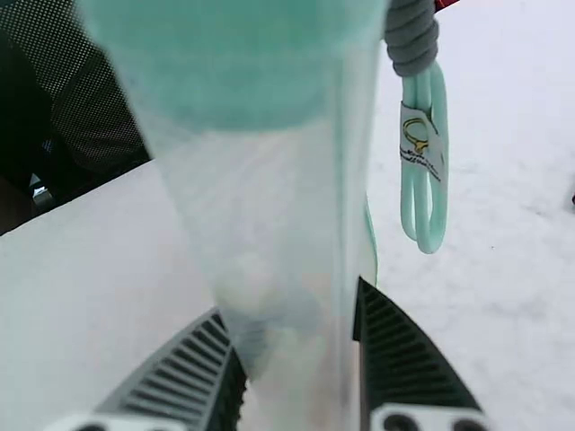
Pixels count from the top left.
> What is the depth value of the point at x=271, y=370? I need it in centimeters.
about 11.2 cm
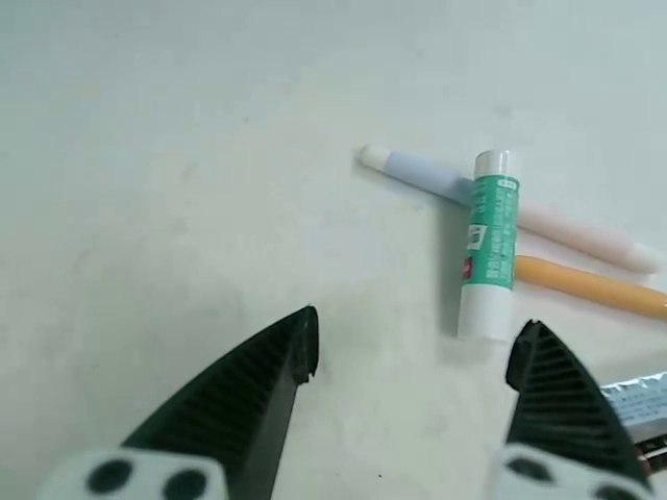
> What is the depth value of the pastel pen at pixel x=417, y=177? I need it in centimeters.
about 23.5 cm
